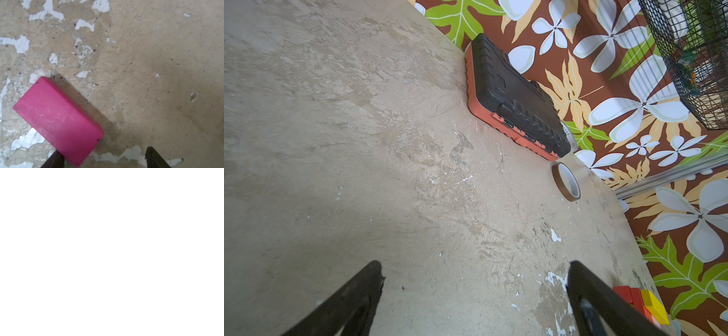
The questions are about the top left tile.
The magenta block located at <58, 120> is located 0.043 metres from the end effector's fingertips.
